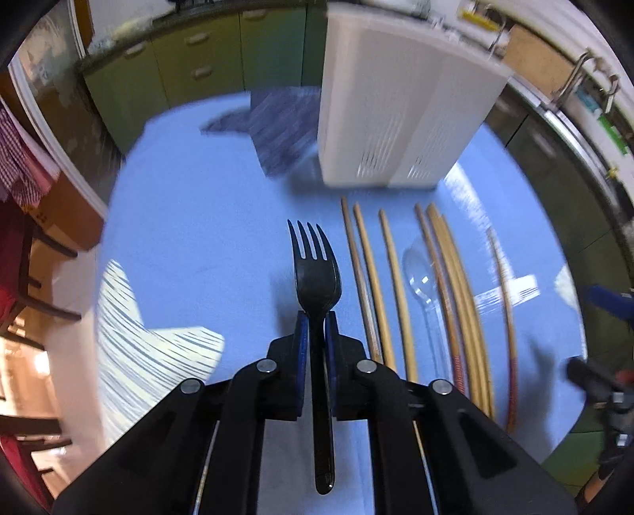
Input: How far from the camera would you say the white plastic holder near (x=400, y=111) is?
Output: 0.148 m
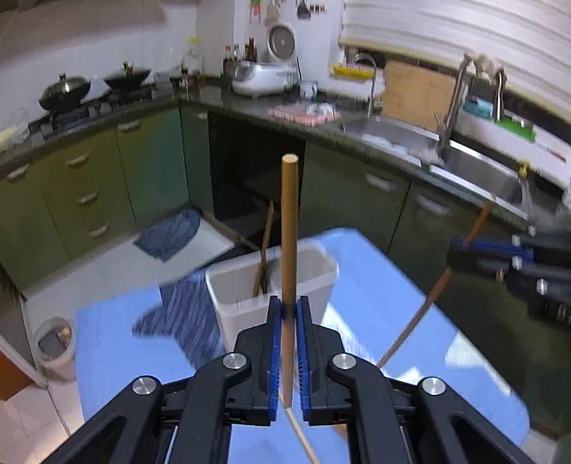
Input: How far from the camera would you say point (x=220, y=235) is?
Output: 1.773 m
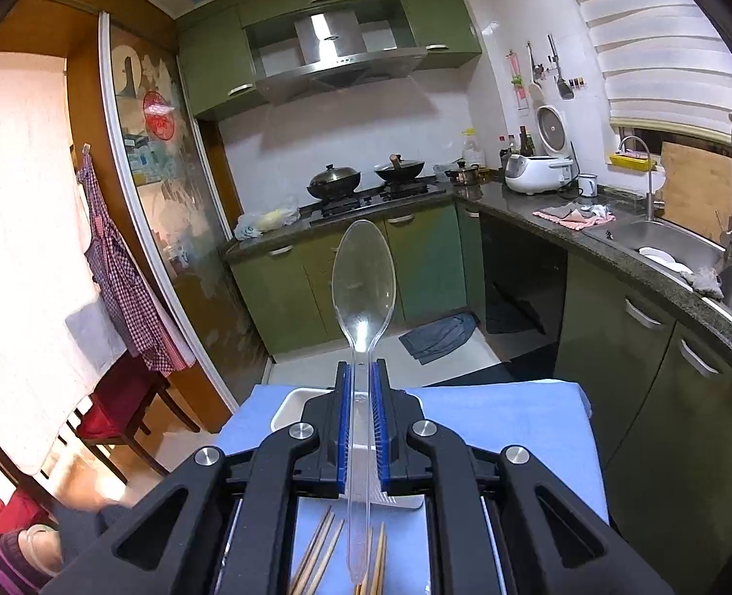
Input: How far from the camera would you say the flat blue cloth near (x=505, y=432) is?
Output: 0.366 m
